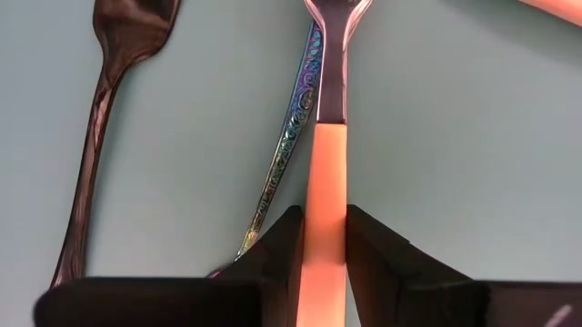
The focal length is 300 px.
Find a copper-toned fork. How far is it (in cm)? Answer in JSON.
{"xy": [132, 22], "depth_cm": 8.6}
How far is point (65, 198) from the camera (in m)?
0.104
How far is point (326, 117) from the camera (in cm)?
9.0
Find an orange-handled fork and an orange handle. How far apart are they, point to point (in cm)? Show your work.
Orange-handled fork: pixel (336, 14), depth ≈ 8.4 cm
Orange handle: pixel (322, 290), depth ≈ 9.0 cm
Difference across the image ≈ 8.1 cm
Depth difference = 9.0 - 8.4 = 0.6 cm
Straight-line distance = √(difference across the image² + depth difference²) = √(8.1² + 0.6²) = 8.1 cm
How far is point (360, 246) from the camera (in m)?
0.080
